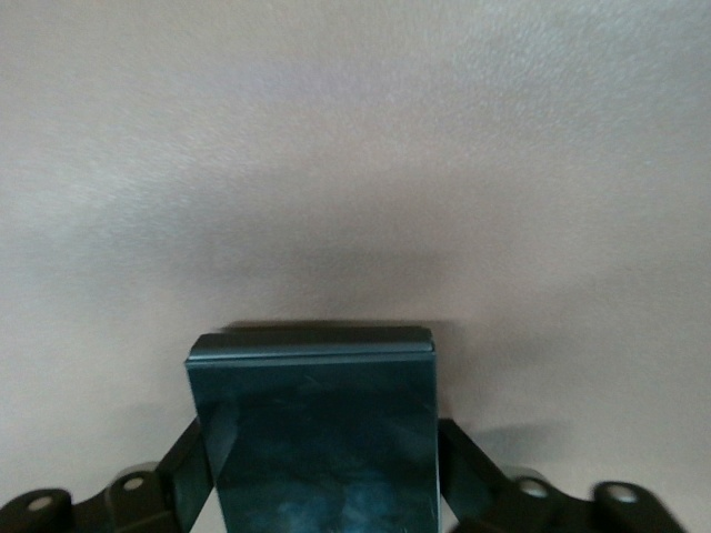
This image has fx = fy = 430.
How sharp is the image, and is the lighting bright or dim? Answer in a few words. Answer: Slightly soft and grainy, fairly dim lighting
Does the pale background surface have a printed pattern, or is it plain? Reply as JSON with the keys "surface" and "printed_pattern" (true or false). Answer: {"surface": "plain", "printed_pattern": false}
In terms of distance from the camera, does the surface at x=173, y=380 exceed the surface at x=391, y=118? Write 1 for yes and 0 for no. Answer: 1
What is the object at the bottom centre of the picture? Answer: It is a dark, glossy, flat-faced block that looks like part of the gripper, though its exact identity isn't clear.
